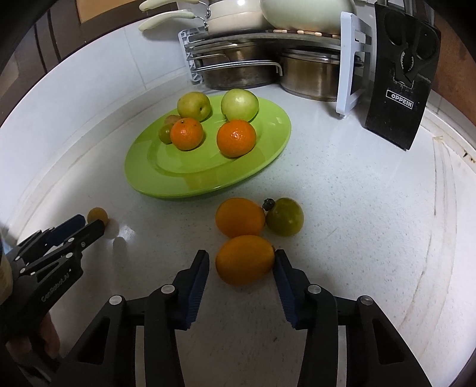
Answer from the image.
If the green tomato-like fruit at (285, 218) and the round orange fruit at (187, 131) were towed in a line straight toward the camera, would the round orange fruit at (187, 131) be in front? No.
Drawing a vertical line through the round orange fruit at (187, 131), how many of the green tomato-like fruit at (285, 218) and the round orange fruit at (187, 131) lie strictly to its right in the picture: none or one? One.
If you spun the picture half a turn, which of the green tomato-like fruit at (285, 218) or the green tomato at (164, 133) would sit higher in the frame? The green tomato-like fruit.
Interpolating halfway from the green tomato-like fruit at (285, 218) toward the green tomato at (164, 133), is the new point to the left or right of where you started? Left.
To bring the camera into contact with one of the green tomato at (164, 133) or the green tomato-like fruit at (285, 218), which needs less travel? The green tomato-like fruit.
